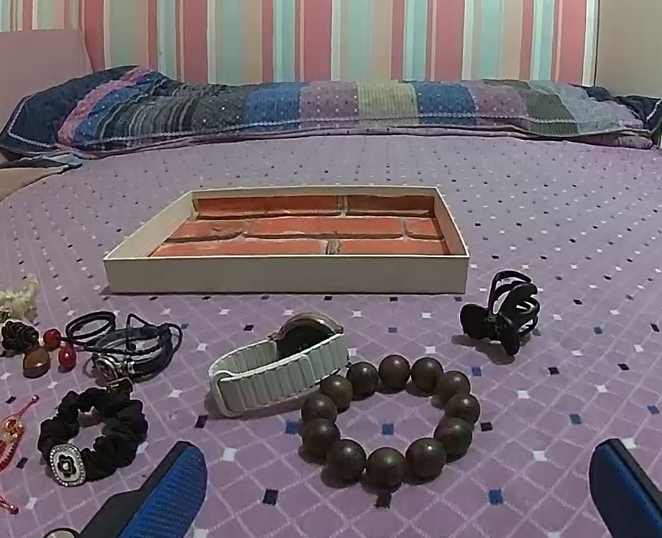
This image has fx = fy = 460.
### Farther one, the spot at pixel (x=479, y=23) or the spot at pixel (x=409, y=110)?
The spot at pixel (x=479, y=23)

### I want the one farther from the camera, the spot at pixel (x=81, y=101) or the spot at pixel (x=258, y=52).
The spot at pixel (x=258, y=52)

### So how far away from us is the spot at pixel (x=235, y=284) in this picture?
1.3 ft

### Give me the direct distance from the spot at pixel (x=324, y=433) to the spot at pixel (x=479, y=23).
6.3 ft

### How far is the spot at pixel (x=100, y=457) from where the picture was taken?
0.7 ft

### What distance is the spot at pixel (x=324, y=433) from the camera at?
0.7 ft

